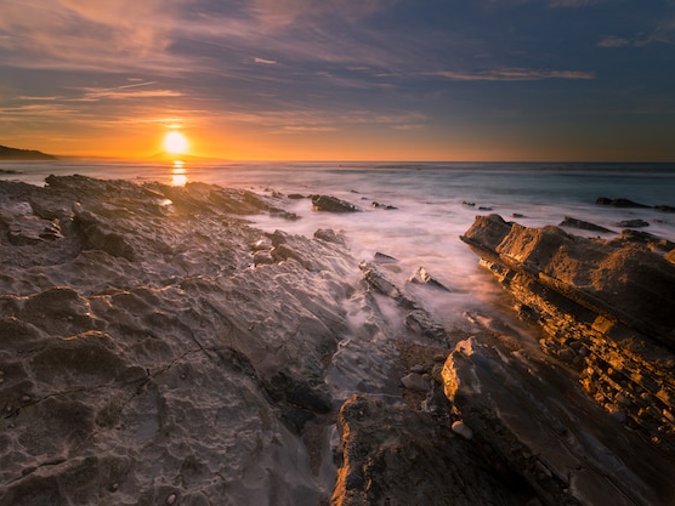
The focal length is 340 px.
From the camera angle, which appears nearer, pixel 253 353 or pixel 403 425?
pixel 403 425

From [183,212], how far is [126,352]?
8.96 meters

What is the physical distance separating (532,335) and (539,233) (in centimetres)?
202

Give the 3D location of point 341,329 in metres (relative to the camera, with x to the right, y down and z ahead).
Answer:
(0.08, 1.31, 5.78)

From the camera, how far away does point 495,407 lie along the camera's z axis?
3.48 m

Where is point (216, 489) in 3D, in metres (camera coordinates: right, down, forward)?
(-0.99, 1.95, 2.80)

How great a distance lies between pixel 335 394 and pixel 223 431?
1509 millimetres

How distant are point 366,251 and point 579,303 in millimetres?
7000

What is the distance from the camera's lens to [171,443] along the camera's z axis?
9.77 ft

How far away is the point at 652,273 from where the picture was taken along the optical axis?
14.4 feet

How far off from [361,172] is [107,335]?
74772 millimetres

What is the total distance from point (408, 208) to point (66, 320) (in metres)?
21.8

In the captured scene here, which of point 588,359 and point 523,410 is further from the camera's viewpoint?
point 588,359

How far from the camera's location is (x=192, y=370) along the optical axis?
11.9 ft

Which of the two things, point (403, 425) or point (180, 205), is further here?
point (180, 205)

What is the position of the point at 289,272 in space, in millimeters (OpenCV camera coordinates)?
(-975, 396, 6931)

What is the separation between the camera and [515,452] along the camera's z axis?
3119mm

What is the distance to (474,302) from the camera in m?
7.80

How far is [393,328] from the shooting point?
251 inches

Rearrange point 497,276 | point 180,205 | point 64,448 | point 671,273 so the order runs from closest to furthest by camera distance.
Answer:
point 64,448
point 671,273
point 497,276
point 180,205

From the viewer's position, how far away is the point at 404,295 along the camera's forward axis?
7.44m

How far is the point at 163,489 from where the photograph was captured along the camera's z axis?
265 centimetres

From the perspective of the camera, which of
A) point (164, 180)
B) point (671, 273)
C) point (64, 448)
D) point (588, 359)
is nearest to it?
point (64, 448)
